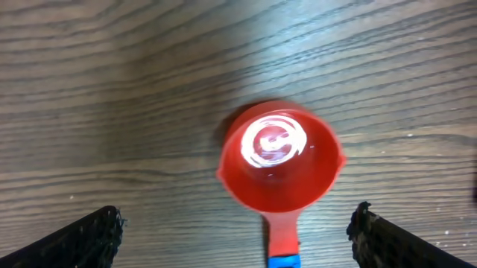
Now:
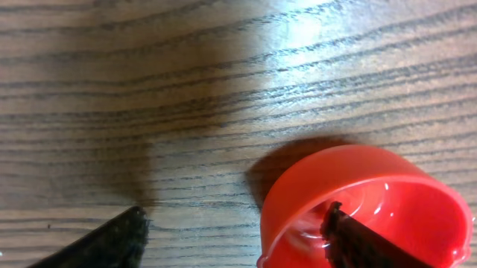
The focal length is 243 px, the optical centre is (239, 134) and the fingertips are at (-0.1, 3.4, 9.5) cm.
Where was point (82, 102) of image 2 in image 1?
[112, 94]
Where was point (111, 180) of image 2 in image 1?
[133, 142]
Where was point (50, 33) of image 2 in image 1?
[92, 57]
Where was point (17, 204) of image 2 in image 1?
[80, 163]
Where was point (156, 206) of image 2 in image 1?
[162, 158]
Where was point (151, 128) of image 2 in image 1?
[153, 106]
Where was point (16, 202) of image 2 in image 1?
[80, 161]
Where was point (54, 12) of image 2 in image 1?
[94, 44]
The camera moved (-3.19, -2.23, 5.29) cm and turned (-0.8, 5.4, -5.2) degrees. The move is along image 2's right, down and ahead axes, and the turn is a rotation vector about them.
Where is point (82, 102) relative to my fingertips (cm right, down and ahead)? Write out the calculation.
In image 1: (112, 94)
Lens distortion: small
With the camera's turn undone = (112, 94) rotated by (0.8, -5.4, 5.2) degrees = (86, 75)
Disparity in y = 75 - 102 = -27 px
Pixels from centre = 75 - 134 = -59 px
Depth = (focal length * move down - pixels from centre * move ahead) / disparity = (243 * (-2.23) - (-59) * 5.29) / (-27) = (-541.89 - (-312.11)) / (-27) = -229.78 / (-27) = 8.5 cm
Right of the camera = (x - centre x) * depth / focal length = (82 - 239) * 8.5 / 243 = -5.5 cm
Down from the camera = (y - centre y) * depth / focal length = (102 - 134) * 8.5 / 243 = -1.1 cm
From the fingertips = (right, down, depth) - fingertips = (-5.5, -1.1, 8.5) - (-0.1, 3.4, 9.5) = (-5.4, -4.5, -1.0) cm
Between the fingers? no
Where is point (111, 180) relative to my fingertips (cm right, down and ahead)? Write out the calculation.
In image 1: (133, 142)
Lens distortion: small
With the camera's turn undone = (133, 142) rotated by (0.8, -5.4, 5.2) degrees = (104, 128)
Disparity in y = 128 - 180 = -52 px
Pixels from centre = 128 - 134 = -6 px
Depth = (focal length * move down - pixels from centre * move ahead) / disparity = (243 * (-2.23) - (-6) * 5.29) / (-52) = (-541.89 - (-31.74)) / (-52) = -510.15 / (-52) = 9.8 cm
Right of the camera = (x - centre x) * depth / focal length = (111 - 239) * 9.8 / 243 = -5.2 cm
Down from the camera = (y - centre y) * depth / focal length = (180 - 134) * 9.8 / 243 = 1.9 cm
From the fingertips = (right, down, depth) - fingertips = (-5.2, 1.9, 9.8) - (-0.1, 3.4, 9.5) = (-5.1, -1.5, 0.3) cm
Between the fingers? no
